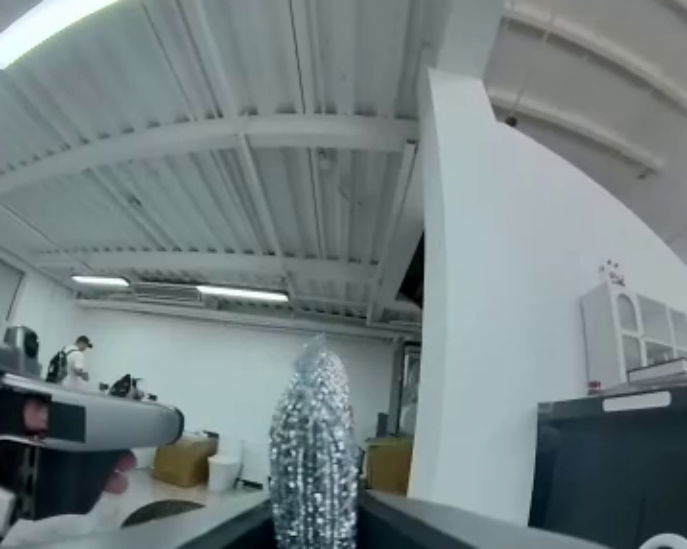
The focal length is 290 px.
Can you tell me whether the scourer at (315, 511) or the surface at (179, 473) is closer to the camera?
scourer at (315, 511)
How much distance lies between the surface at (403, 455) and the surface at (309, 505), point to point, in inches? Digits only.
69.7
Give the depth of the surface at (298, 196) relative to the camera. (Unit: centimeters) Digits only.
248.7
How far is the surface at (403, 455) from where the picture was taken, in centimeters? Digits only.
147.3
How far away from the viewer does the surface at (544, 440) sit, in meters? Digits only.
0.536
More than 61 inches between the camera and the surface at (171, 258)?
yes
